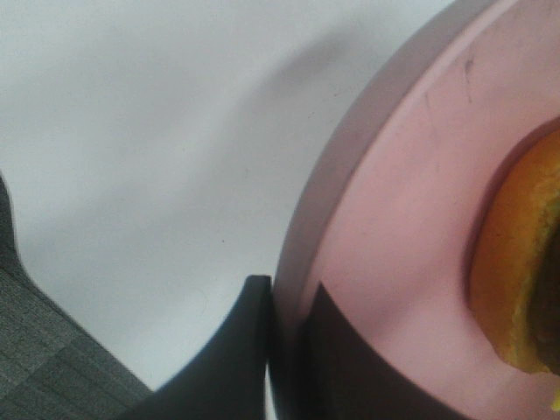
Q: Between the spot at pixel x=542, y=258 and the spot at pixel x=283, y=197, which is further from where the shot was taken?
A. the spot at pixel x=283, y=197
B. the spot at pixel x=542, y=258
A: A
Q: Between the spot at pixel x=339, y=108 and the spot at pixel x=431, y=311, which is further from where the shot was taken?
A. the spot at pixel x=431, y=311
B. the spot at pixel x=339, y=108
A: B
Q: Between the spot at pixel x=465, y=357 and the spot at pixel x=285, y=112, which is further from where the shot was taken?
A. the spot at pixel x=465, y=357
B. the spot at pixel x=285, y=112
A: B
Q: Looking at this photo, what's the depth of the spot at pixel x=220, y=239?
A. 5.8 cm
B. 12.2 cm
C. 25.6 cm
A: C
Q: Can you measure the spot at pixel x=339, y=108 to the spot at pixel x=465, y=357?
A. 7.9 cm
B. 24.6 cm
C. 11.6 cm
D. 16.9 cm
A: D
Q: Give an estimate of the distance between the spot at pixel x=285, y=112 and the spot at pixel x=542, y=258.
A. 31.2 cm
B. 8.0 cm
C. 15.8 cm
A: C
